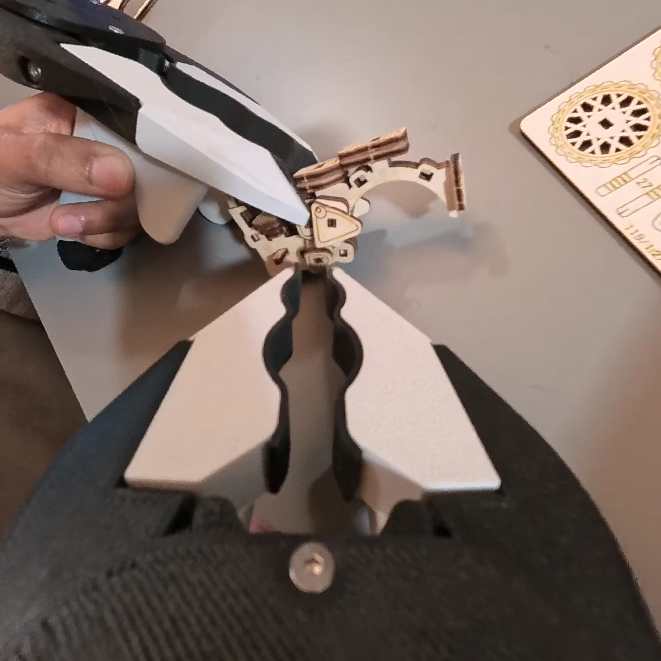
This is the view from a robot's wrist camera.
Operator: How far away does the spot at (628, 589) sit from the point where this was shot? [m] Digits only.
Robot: 0.056
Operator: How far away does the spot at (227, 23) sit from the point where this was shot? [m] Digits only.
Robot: 0.232
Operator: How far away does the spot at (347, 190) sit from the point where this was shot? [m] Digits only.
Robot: 0.135
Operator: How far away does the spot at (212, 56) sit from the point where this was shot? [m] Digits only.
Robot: 0.231
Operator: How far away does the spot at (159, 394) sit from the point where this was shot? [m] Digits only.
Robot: 0.080
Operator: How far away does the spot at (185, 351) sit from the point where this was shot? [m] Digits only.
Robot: 0.090
